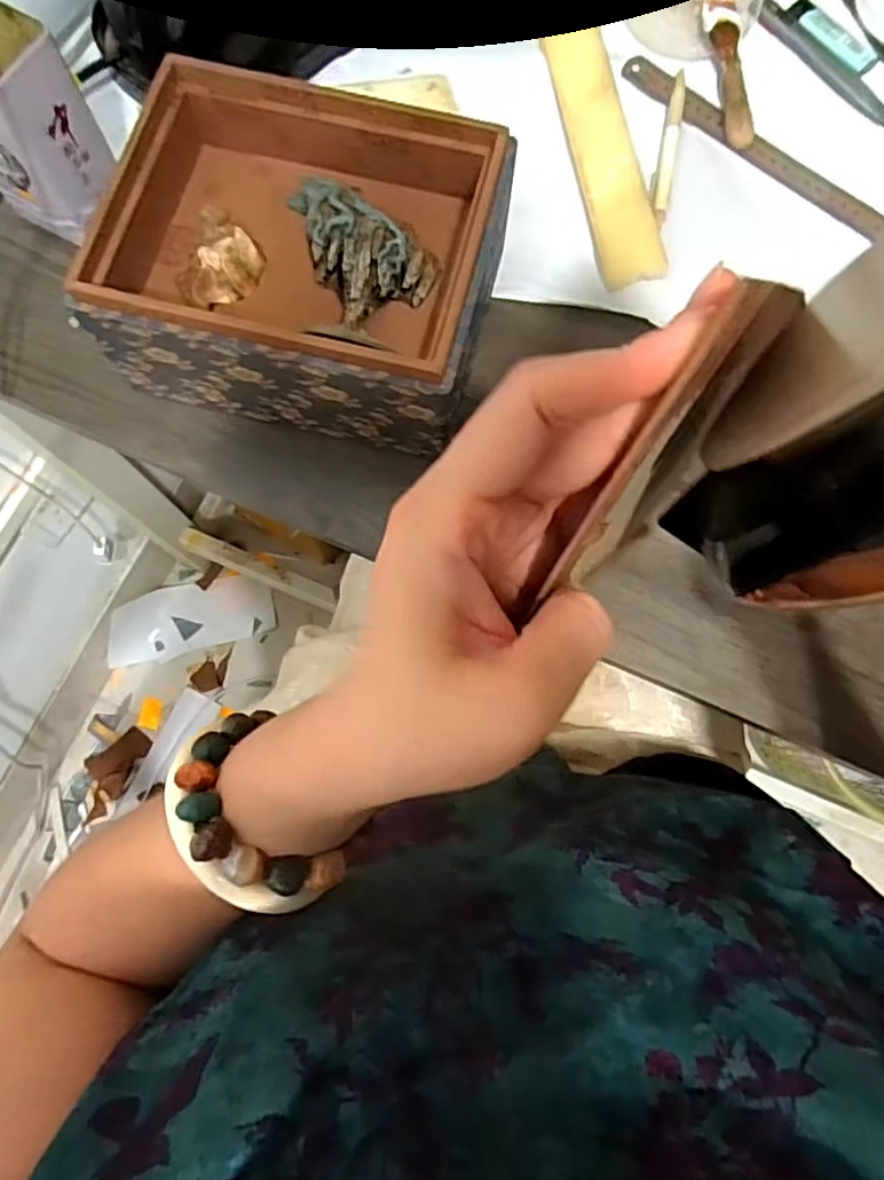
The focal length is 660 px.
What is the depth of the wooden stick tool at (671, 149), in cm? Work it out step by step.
Edge pixels: (681, 70), (658, 223)
Actual span parallel to the image plane ≈ 11.3 cm
Span in the image = √((681 − 658)² + (223 − 70)²) = 155 px
Distance from the camera = focal length × actual span / span in the image = 660 × 11.3 / 155 = 48.1 cm
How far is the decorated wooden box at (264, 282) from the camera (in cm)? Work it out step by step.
Edge pixels: (98, 211), (489, 296)
Actual span parallel to the image plane ≈ 24.5 cm
Span in the image = √((489 − 98)² + (296 − 211)²) = 400 px
Distance from the camera = focal length × actual span / span in the image = 660 × 24.5 / 400 = 40.4 cm
